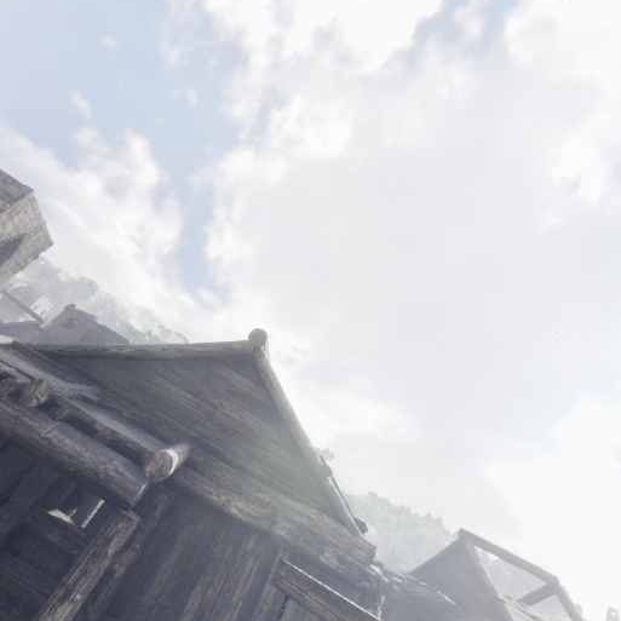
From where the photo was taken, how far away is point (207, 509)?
324 inches

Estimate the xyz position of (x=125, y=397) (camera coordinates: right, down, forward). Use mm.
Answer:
(-4033, 1882, 8845)

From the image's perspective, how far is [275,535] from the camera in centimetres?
814

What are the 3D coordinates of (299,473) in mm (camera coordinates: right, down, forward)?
(-222, 3586, 8856)

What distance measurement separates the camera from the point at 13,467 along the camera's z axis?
7.81m

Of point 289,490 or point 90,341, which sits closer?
point 289,490

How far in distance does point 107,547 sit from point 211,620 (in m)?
2.97

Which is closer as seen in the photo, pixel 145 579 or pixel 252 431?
pixel 145 579

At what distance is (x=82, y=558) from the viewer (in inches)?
226

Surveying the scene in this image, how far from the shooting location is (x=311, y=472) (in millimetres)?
8857

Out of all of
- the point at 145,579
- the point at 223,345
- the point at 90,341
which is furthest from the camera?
the point at 90,341

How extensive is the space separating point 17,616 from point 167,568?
2.29 m

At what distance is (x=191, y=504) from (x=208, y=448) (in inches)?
42.0

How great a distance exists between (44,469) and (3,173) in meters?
18.5

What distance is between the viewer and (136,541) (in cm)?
750

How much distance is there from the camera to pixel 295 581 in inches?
132

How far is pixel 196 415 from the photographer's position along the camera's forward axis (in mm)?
8926

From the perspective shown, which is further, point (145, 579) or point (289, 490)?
point (289, 490)

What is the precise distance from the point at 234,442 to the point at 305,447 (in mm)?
1582

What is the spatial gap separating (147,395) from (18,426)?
2844mm

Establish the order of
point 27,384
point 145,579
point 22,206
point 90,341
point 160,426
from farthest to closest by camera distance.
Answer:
point 90,341 > point 22,206 > point 160,426 > point 145,579 > point 27,384

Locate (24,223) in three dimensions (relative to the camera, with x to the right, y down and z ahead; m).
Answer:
(-15.15, -4.68, 21.09)

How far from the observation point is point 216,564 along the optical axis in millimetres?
7809
